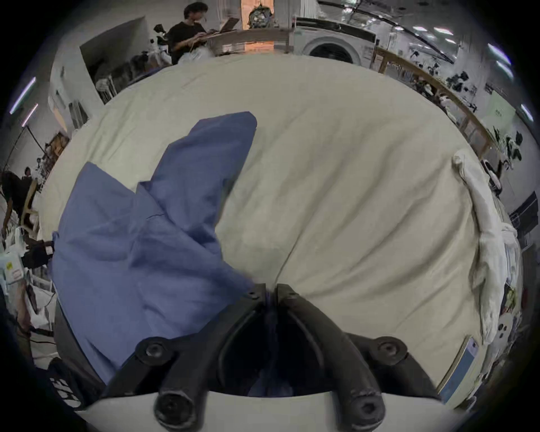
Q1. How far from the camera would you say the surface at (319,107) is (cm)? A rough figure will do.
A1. Around 20 centimetres

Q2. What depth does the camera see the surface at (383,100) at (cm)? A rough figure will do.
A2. Around 25 centimetres

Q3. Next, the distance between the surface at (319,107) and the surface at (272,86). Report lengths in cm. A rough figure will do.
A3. Around 12 centimetres

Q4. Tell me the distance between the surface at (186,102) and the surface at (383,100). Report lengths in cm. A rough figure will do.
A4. Around 44 centimetres

